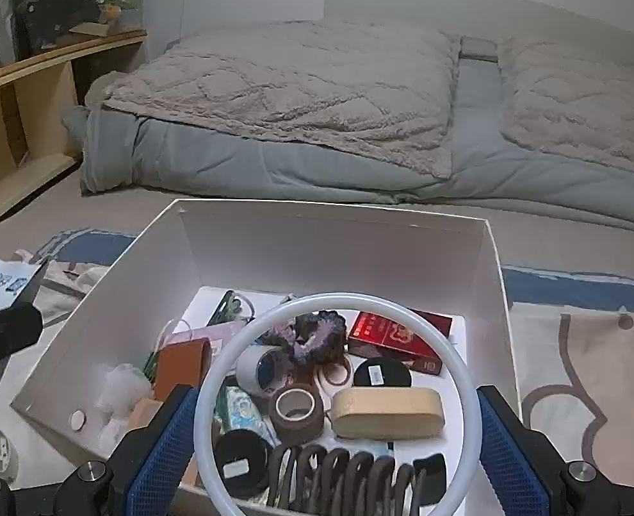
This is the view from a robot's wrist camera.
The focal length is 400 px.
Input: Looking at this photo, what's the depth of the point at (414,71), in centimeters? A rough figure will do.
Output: 70 centimeters
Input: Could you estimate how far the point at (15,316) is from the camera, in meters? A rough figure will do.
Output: 0.13 meters
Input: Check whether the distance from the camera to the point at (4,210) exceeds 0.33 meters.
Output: Yes
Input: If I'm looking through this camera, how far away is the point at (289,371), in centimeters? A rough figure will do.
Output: 32 centimeters
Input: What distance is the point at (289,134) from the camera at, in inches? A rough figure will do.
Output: 27 inches
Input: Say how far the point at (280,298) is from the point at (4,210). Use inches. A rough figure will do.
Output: 27 inches
